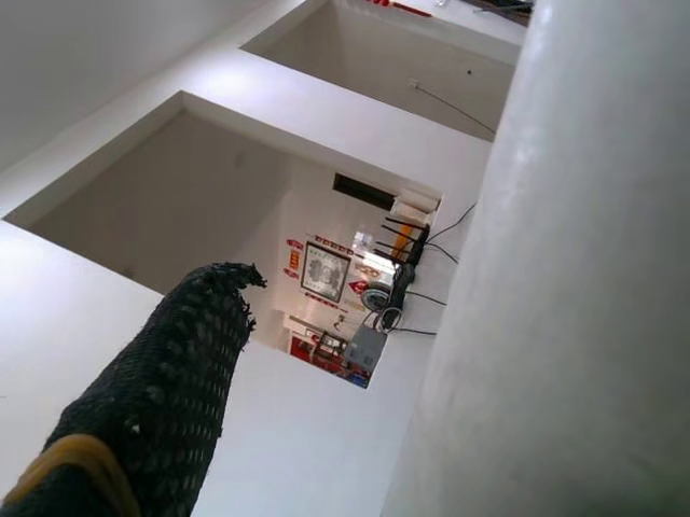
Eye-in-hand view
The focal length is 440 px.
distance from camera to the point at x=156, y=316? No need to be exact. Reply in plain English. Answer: The range from the camera to the point at x=156, y=316 is 0.08 metres.
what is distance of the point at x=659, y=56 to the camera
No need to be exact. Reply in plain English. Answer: The distance from the camera to the point at x=659, y=56 comes out to 0.08 metres.
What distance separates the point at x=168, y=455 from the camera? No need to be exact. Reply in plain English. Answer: The estimated depth of the point at x=168, y=455 from the camera is 0.06 metres.
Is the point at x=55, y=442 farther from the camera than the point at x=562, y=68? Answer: no
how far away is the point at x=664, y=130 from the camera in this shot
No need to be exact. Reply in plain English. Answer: The image puts the point at x=664, y=130 at a depth of 0.08 metres.
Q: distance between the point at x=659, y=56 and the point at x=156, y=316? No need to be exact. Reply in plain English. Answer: Going straight from the point at x=659, y=56 to the point at x=156, y=316 covers 0.10 metres.
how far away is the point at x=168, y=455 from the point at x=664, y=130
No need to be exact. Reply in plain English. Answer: The real-world distance between the point at x=664, y=130 and the point at x=168, y=455 is approximately 0.10 metres.
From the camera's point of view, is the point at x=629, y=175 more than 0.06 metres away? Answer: yes
